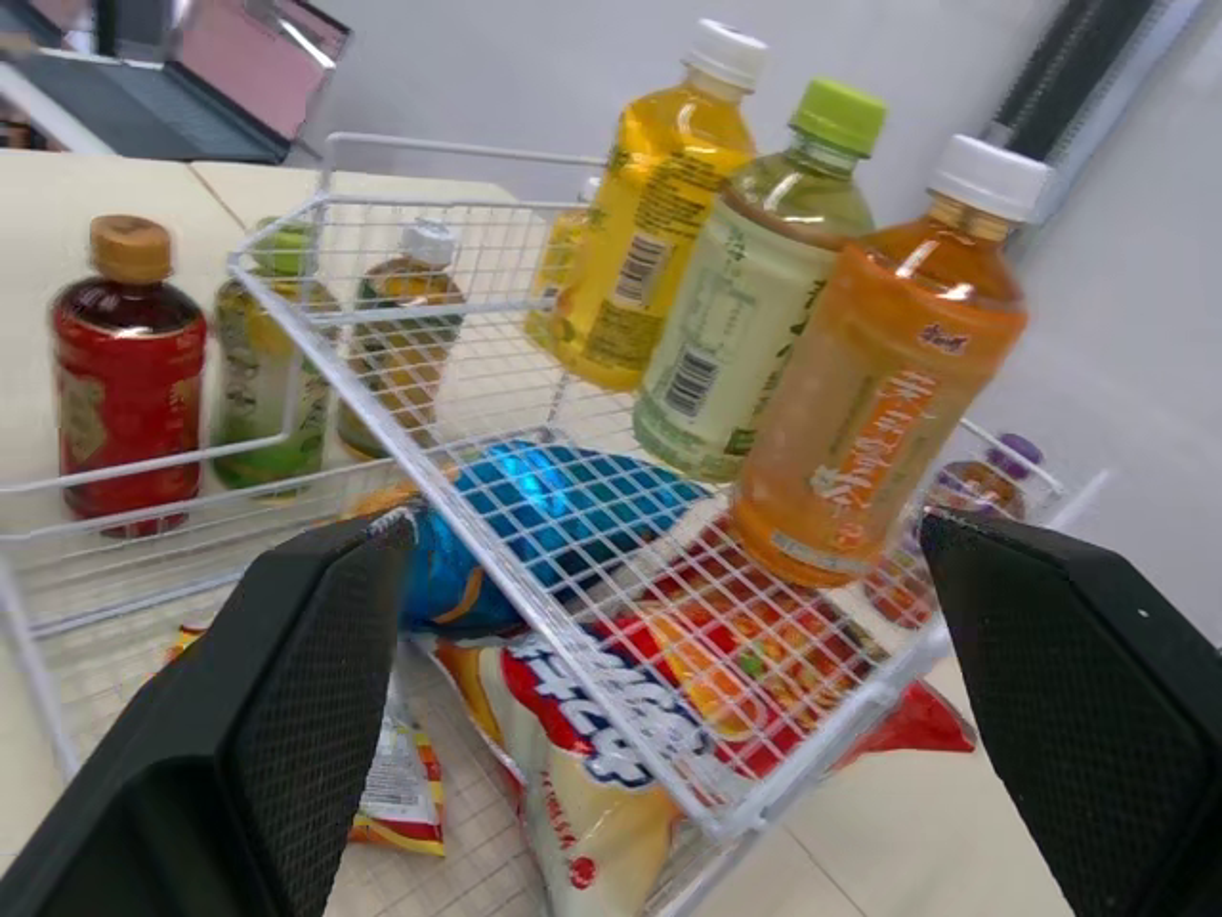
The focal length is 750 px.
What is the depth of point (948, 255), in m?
0.236
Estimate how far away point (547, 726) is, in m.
0.289
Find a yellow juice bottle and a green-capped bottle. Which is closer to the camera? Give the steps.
Yellow juice bottle: pixel (680, 142), depth ≈ 30.1 cm
Green-capped bottle: pixel (787, 211), depth ≈ 27.2 cm
Comparison: 27.2 < 30.1
Closer: green-capped bottle
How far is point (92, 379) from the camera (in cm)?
31.8
